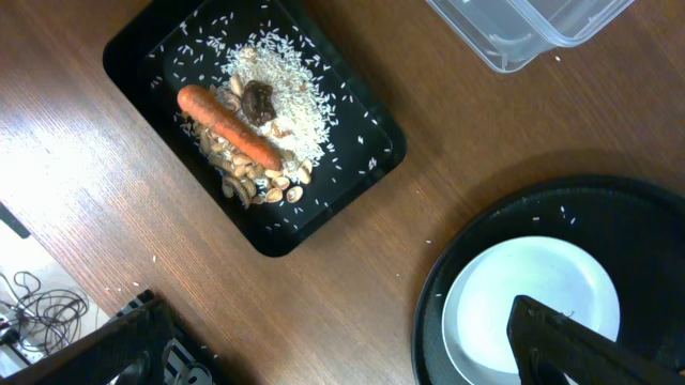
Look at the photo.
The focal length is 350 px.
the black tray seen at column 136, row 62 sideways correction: Left by 22.0 centimetres.
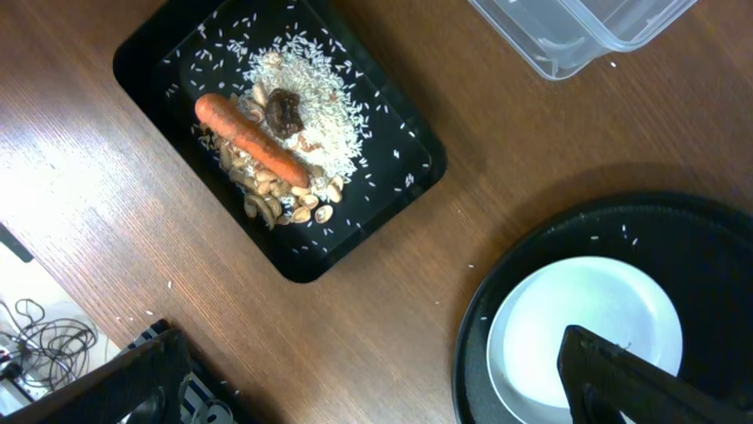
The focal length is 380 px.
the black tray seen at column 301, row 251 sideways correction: Left by 7.6 centimetres.
